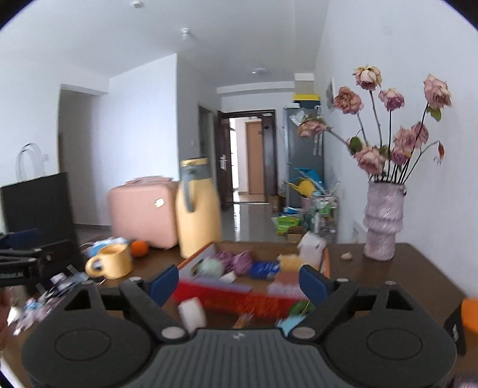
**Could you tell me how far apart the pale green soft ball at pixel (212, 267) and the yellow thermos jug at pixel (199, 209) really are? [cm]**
19.7 centimeters

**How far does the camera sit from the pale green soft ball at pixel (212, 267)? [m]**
0.529 meters

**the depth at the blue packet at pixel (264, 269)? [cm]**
55.8 centimeters

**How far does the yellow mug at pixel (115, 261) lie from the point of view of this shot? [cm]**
56.1 centimeters

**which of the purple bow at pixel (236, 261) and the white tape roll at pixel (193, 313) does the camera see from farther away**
the purple bow

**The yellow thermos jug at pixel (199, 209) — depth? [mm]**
652 millimeters

